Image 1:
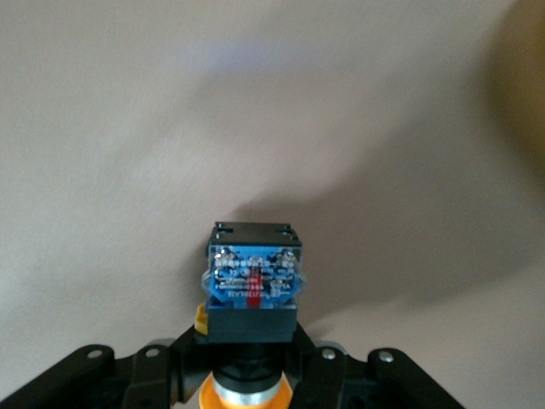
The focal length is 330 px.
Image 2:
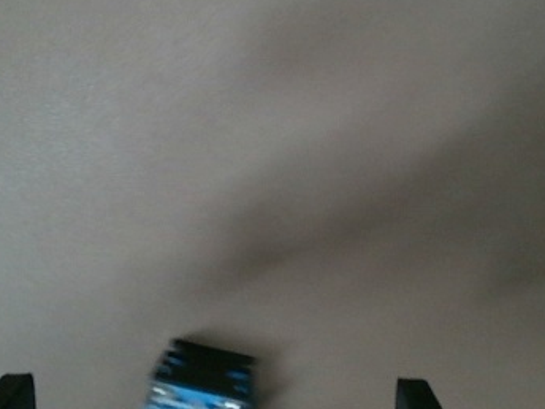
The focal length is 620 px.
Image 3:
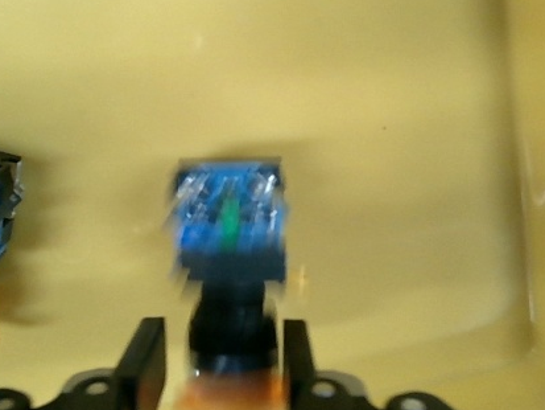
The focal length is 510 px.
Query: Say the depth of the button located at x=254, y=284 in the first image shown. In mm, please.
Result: ~114 mm
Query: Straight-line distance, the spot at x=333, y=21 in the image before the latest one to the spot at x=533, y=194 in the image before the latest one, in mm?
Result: ~86 mm
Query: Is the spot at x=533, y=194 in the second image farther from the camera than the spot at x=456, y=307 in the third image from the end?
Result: yes
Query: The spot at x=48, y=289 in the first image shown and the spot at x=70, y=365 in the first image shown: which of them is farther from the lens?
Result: the spot at x=48, y=289 in the first image shown
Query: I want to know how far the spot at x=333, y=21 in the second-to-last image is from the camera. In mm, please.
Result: ~194 mm
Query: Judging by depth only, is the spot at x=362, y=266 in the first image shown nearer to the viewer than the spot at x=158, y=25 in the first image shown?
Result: no
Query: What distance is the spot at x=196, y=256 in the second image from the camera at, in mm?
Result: ~220 mm
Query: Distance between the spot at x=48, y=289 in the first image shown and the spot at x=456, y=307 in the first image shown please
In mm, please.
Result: ~210 mm
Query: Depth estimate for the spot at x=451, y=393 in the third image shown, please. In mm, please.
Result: ~232 mm
